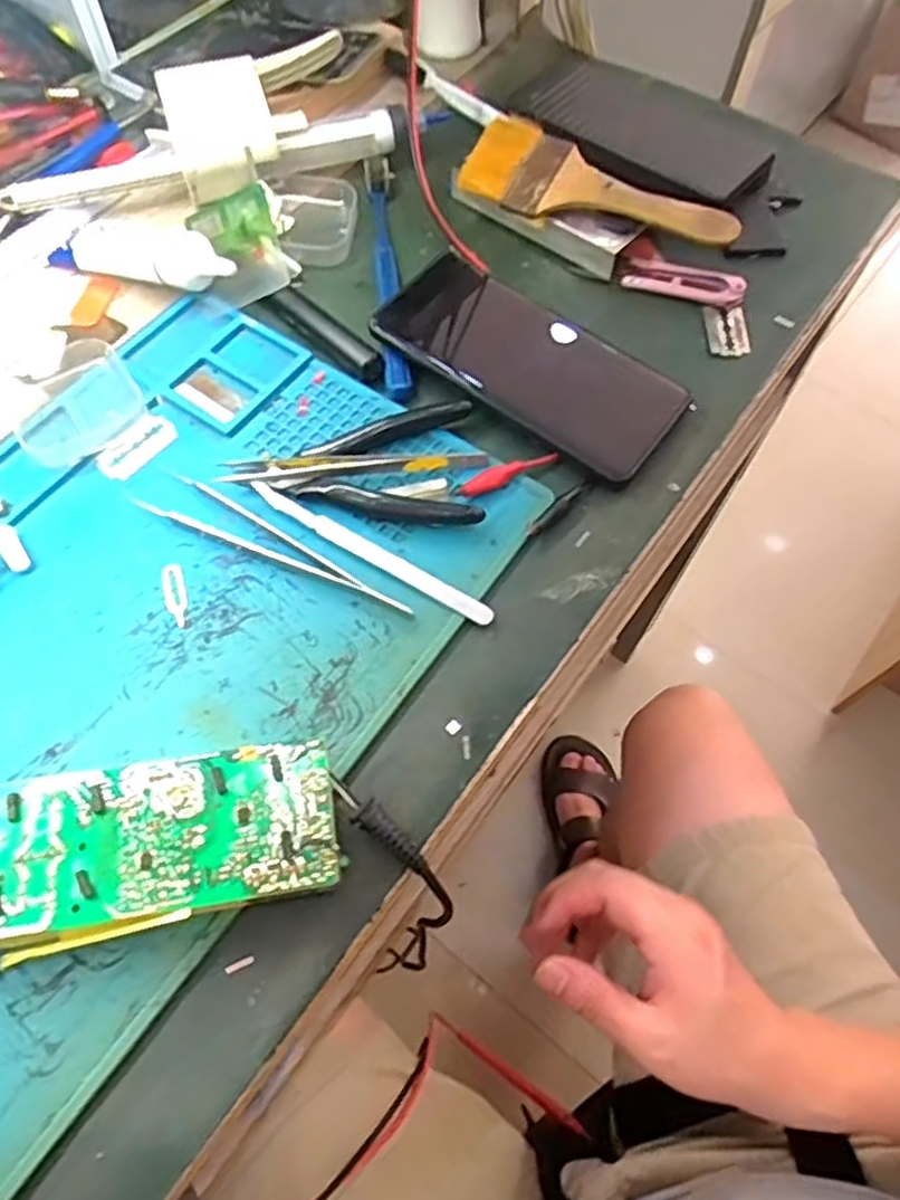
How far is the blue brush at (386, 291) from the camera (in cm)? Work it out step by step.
Edge pixels: (379, 158), (400, 404)
Actual size parallel to the image plane ~ 14.5 cm
Apparent size = sqrt((400 - 379)**2 + (404 - 158)**2) = 247 px
Focal length ~ 760 px
Depth = focal length * actual size / apparent size = 760 * 14.5 / 247 = 44.6 cm
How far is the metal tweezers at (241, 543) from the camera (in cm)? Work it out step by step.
Edge pixels: (132, 498), (413, 612)
Actual size parallel to the image plane ~ 14.5 cm
Apparent size = sqrt((413 - 132)**2 + (612 - 498)**2) = 303 px
Depth = focal length * actual size / apparent size = 760 * 14.5 / 303 = 36.4 cm
